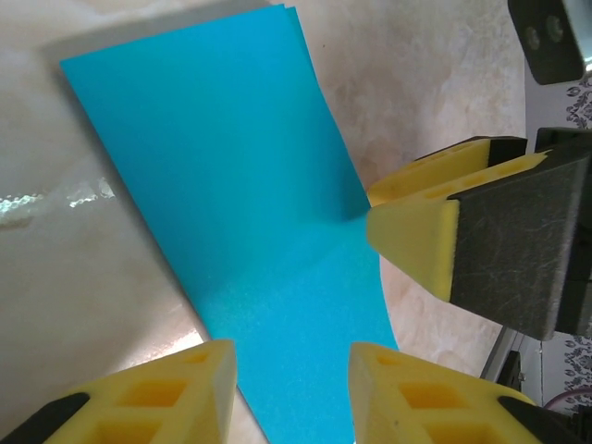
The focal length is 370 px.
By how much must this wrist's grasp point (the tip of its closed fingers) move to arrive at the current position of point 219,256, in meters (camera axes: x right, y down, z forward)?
(-0.024, -0.024, 0.024)

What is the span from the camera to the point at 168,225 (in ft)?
0.342

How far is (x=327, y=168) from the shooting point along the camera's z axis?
0.521 feet

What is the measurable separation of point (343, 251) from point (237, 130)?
78mm

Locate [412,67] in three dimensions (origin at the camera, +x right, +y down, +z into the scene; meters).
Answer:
(0.074, -0.095, 0.219)

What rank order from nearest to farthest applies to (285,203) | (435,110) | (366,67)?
(285,203), (366,67), (435,110)

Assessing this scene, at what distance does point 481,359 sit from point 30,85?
0.413 meters

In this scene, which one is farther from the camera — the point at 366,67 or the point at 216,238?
the point at 366,67

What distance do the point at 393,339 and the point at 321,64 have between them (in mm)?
155

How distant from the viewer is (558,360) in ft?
2.118

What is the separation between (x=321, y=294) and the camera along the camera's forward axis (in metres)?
0.159

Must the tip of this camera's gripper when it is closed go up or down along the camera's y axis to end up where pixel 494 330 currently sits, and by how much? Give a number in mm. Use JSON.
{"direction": "down", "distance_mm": 82}

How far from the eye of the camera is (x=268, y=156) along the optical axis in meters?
0.132

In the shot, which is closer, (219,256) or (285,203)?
(219,256)

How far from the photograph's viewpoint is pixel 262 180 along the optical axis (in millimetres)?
130

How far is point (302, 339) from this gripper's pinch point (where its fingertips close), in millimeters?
59

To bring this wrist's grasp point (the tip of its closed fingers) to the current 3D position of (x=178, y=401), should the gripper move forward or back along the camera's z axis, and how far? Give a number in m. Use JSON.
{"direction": "back", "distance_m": 0.032}

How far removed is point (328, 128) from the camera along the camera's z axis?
0.158 metres

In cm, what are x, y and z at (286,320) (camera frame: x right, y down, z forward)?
(-0.1, 3.7, 14.3)

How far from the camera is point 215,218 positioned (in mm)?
116

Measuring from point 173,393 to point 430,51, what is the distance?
253 millimetres

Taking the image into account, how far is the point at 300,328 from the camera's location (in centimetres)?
15.0

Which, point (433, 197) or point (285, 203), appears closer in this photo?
point (433, 197)

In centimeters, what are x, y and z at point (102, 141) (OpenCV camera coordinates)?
(-4.7, -2.1, 9.0)

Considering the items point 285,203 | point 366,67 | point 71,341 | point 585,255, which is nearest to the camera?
point 71,341

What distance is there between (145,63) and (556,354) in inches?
31.56

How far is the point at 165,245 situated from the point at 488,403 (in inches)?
3.34
